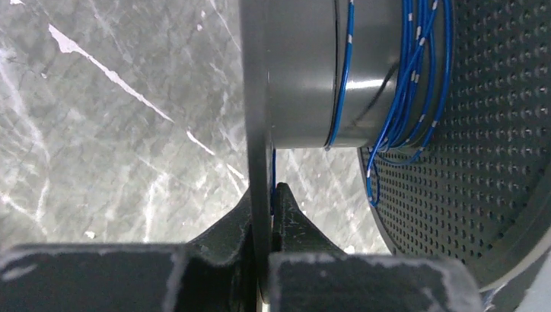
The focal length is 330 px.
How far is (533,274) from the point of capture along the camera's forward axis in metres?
0.399

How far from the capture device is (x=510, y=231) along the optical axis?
3.32 inches

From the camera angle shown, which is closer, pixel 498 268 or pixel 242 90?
pixel 498 268

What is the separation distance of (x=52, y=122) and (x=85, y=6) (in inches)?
3.28

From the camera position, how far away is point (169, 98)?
0.251 metres

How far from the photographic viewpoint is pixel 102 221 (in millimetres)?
245

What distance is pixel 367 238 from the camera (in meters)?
0.319

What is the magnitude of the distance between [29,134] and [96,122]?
4.1cm

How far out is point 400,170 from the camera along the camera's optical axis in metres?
0.152

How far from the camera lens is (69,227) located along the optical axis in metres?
0.240

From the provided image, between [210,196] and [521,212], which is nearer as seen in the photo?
[521,212]

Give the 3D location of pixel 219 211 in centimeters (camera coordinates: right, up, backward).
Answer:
(-4.5, -4.5, -27.2)

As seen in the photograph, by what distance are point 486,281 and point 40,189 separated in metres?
0.263

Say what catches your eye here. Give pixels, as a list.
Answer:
- cables (410, 55)

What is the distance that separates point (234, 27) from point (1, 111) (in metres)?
0.169

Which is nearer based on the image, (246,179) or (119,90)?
(119,90)

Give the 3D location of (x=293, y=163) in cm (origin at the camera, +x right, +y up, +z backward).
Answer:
(1.6, -0.7, -28.7)

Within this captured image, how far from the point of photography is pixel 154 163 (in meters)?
0.253
